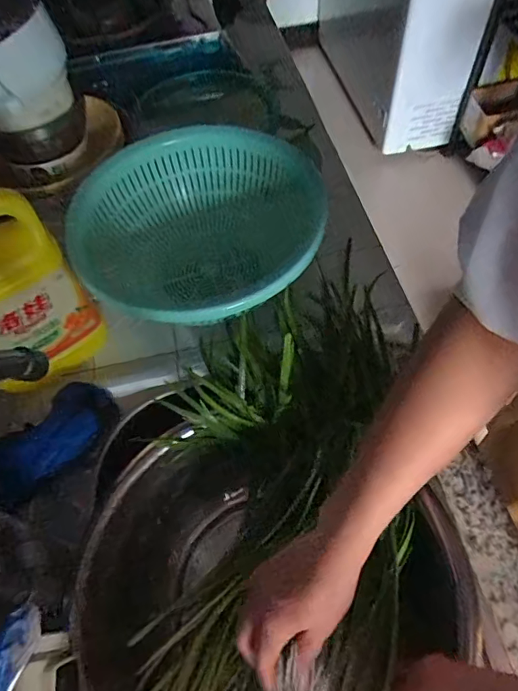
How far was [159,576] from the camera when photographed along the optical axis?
19.55 inches

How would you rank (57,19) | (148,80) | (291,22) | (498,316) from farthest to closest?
(291,22)
(148,80)
(57,19)
(498,316)

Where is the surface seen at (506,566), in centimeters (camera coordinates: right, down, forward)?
(22.5, 20.0, 43.0)

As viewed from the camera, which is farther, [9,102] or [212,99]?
[212,99]

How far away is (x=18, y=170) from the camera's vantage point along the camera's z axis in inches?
23.88

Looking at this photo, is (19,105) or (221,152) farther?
(221,152)

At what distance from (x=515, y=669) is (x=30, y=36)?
0.751 m

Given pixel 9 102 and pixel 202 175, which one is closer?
pixel 9 102

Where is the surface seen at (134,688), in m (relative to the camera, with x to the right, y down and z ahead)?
(-0.111, 0.307, 0.424)

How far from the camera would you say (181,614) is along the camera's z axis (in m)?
0.490

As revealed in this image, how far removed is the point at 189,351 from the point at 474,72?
171.1cm

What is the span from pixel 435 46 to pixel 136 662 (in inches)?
74.18

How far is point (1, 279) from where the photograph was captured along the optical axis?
1.388 ft

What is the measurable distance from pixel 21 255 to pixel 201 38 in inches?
20.65

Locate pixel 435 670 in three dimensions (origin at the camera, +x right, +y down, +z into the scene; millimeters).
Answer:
(130, 240, 350)

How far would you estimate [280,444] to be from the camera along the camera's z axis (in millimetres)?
528

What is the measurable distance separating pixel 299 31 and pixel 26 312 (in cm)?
223.0

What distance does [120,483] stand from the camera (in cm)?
47.5

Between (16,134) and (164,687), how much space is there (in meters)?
0.605

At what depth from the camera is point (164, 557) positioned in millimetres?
502

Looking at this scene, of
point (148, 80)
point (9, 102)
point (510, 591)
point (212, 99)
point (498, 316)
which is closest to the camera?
point (498, 316)

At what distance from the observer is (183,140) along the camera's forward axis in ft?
1.936

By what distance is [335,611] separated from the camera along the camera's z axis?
1.219ft
